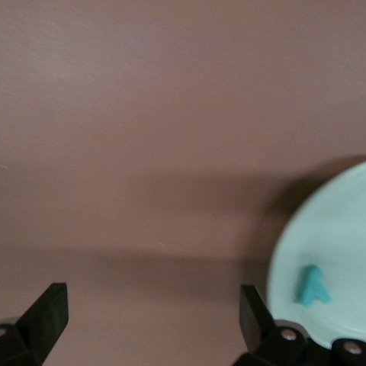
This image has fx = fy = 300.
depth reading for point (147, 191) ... 9.0 inches
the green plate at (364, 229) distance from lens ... 9.2 inches
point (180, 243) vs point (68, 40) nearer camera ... point (68, 40)
